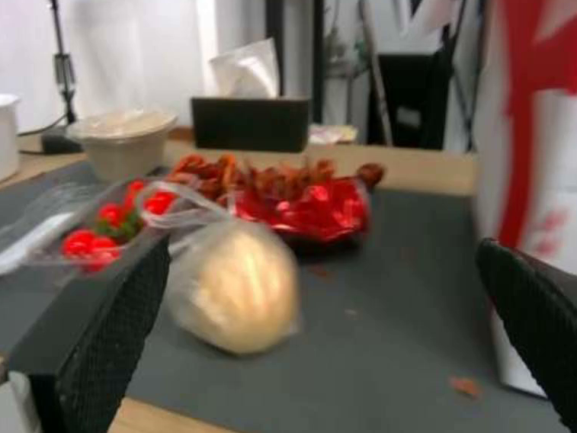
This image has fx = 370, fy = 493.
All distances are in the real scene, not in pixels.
Query: Measure the straight-line distance from the spot at (233, 103) to the spot at (184, 426).
Result: 59 centimeters
Query: In terms of depth, which comes first from the camera: the spot at (233, 103) or the spot at (364, 356)?
Result: The spot at (364, 356)
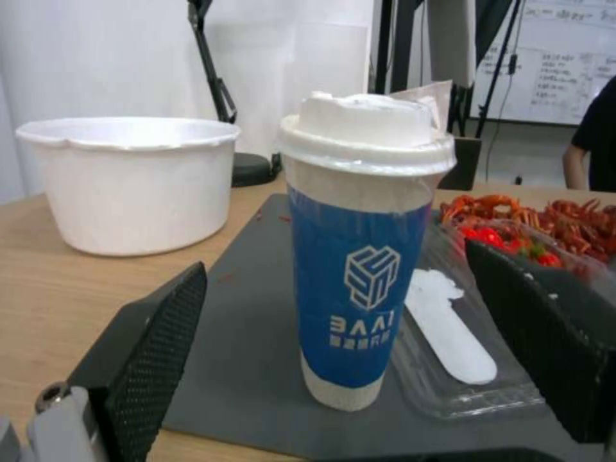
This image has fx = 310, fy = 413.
Query: Measure the straight-line distance from the spot at (530, 351) to the spot at (133, 385).
Result: 10 centimeters
Query: In terms of depth, which comes first from the camera: the spot at (573, 56) or the spot at (455, 351)?
Result: The spot at (455, 351)
